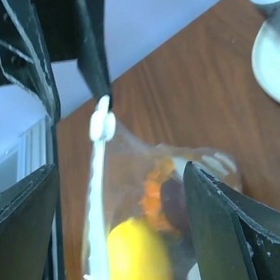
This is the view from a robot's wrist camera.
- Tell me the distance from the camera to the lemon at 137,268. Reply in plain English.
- 10.1 inches or so.
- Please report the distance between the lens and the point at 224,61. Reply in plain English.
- Around 18.9 inches.
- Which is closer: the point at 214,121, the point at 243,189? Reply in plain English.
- the point at 243,189
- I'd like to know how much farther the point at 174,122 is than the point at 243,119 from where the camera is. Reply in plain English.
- Around 2.7 inches, I think.
